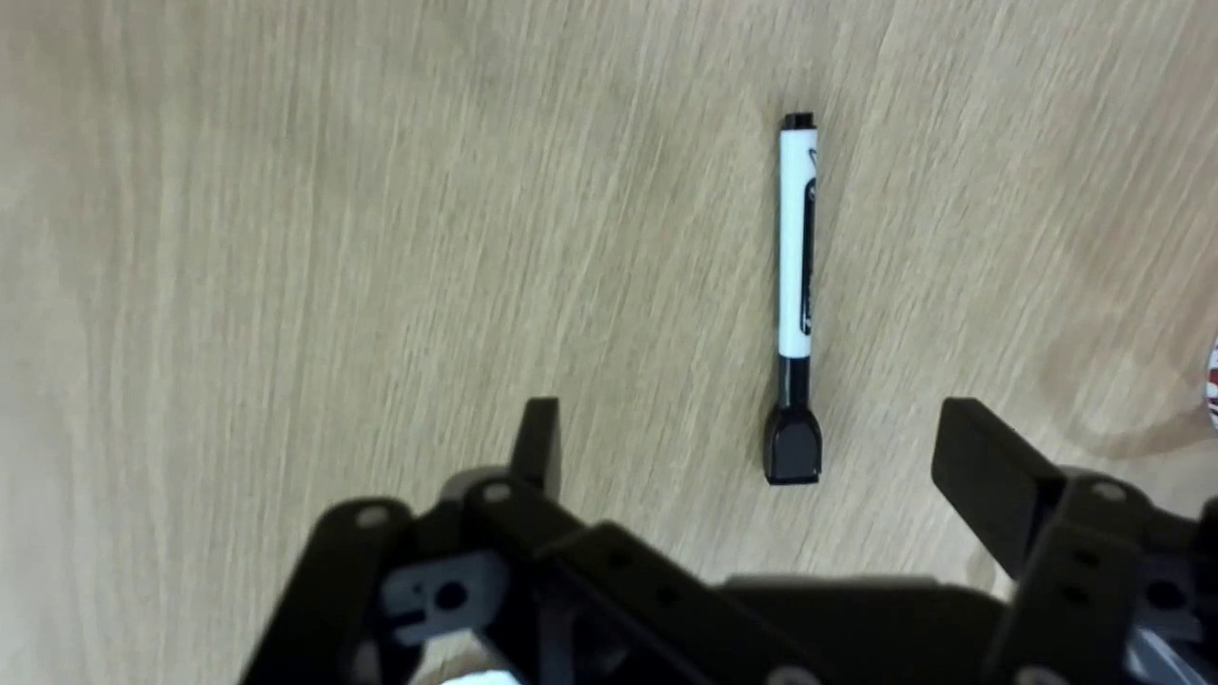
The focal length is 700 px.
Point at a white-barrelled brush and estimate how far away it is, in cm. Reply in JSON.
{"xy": [795, 299], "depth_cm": 21.8}
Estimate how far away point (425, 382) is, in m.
0.231
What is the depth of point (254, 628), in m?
0.258
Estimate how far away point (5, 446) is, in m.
0.235
